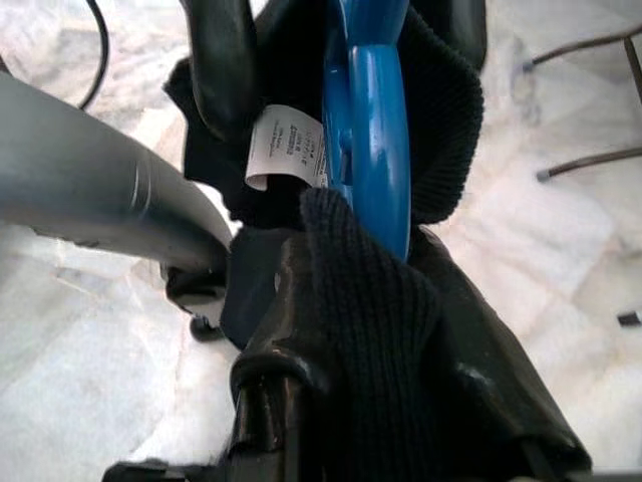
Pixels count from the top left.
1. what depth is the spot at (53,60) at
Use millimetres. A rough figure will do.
Looks like 1139 mm.
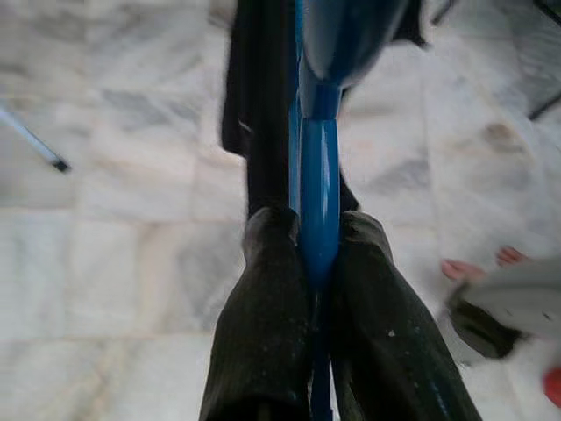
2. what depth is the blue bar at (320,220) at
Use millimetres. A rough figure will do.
Looks like 73 mm.
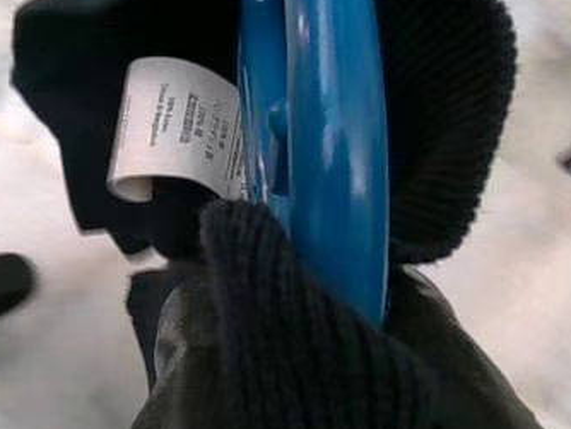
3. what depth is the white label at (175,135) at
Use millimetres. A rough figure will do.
Looks like 129 mm.
